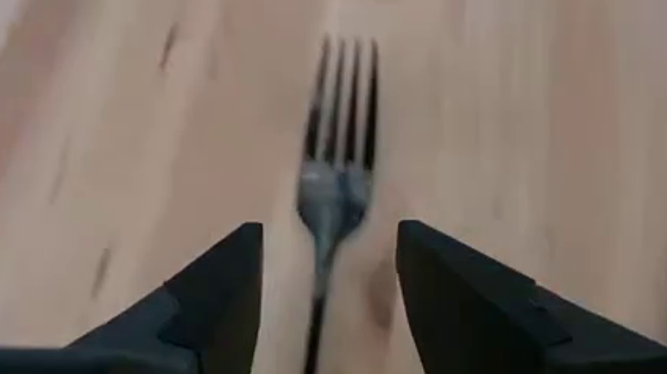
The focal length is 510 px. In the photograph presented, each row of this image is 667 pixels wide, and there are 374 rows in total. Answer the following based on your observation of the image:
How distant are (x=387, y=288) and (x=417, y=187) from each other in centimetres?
3.6

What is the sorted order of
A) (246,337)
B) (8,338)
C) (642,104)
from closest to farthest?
(246,337), (8,338), (642,104)

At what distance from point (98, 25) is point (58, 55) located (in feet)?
0.066

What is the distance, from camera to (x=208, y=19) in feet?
0.653

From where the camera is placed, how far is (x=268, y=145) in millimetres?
185

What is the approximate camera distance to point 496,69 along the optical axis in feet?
0.629

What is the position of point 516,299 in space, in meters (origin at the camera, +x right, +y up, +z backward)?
(0.025, -0.015, -0.073)

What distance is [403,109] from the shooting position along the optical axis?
0.617 ft

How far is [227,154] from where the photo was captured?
0.184m

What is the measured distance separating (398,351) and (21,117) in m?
0.165

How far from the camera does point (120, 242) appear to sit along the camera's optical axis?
17.5 centimetres

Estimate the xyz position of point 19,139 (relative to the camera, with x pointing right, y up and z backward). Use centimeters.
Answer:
(-12.2, 1.8, -18.6)

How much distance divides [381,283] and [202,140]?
82mm

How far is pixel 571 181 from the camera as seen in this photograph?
7.10 inches

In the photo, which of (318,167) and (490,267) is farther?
(318,167)

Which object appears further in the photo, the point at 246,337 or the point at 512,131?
the point at 512,131

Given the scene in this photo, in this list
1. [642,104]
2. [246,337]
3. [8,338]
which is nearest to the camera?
[246,337]

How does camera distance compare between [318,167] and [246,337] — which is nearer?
[246,337]

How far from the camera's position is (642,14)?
0.196 metres

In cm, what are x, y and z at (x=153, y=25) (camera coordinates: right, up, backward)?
(-7.3, 6.6, -19.8)

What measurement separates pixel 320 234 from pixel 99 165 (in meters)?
0.086

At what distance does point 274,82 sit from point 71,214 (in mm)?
89

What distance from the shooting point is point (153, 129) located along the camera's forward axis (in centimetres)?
18.7
